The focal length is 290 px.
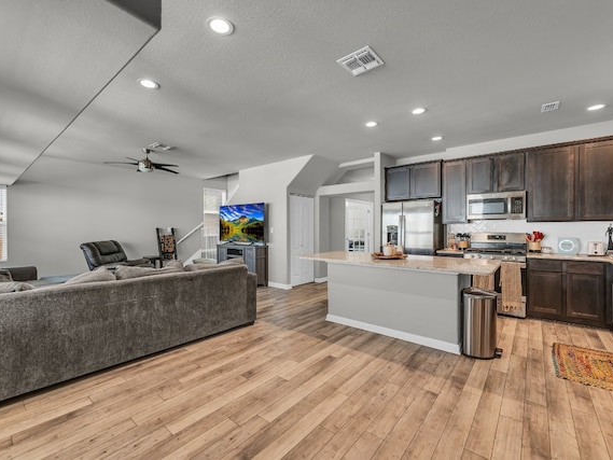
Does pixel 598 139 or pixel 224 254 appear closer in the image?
pixel 598 139

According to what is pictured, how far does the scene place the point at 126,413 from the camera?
2.00m

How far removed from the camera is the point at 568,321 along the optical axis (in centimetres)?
390

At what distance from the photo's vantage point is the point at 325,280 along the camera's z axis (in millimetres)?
7022

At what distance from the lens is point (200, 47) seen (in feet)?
7.36

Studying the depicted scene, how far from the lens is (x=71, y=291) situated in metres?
2.38

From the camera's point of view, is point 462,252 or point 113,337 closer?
point 113,337

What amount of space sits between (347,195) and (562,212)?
396 cm

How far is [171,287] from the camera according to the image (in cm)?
301

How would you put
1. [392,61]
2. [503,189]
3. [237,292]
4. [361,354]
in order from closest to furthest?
[392,61]
[361,354]
[237,292]
[503,189]

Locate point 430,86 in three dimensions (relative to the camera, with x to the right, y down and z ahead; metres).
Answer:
(1.26, -1.47, 2.95)

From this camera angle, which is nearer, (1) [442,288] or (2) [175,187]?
(1) [442,288]

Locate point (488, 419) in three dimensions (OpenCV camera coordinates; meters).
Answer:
(1.24, 1.29, 1.98)

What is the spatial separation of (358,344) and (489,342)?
4.26ft

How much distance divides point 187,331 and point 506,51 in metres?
4.00

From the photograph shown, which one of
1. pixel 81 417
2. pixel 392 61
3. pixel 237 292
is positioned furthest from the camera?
pixel 237 292

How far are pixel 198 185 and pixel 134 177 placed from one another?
1698mm

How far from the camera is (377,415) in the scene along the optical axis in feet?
6.61

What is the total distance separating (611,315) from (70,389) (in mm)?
5783

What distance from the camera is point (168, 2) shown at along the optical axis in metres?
1.77

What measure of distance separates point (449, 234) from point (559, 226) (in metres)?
1.49

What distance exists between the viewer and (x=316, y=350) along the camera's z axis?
3.05m

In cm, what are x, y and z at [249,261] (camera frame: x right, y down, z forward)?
(-128, 69, 632)
